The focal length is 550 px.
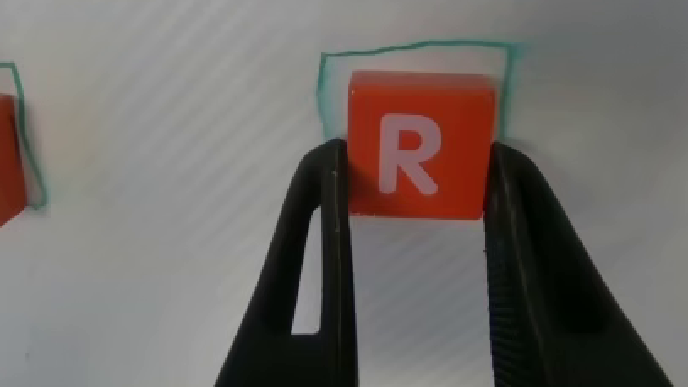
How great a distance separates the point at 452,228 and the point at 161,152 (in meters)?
0.073

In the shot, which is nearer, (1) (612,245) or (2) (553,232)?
(2) (553,232)

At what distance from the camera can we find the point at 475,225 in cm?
13.5

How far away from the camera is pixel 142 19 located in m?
0.119

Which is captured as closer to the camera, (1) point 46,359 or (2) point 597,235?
(2) point 597,235

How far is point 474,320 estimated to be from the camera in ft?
0.481

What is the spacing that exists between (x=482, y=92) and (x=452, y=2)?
21mm

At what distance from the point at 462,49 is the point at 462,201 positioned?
0.109 feet

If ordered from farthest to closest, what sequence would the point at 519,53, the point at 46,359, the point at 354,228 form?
the point at 46,359
the point at 354,228
the point at 519,53

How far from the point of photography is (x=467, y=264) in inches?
5.50

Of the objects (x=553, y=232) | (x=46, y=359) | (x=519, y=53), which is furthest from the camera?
(x=46, y=359)

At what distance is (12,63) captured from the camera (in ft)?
0.410

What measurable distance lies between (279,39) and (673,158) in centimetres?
9.5

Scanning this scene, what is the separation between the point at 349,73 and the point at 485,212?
43mm

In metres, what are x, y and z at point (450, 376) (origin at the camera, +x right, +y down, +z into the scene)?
(0.031, 0.052, 0.155)

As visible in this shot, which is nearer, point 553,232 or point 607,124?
point 553,232

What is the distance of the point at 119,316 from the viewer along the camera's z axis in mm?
153

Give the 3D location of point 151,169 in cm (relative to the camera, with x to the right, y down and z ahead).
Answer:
(-4.6, -0.6, 13.4)

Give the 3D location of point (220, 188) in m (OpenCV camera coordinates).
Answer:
(-0.030, -0.001, 0.135)

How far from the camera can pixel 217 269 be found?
5.70 inches

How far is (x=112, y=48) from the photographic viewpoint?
0.122 m

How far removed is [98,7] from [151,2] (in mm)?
12

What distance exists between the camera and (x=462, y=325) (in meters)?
0.148
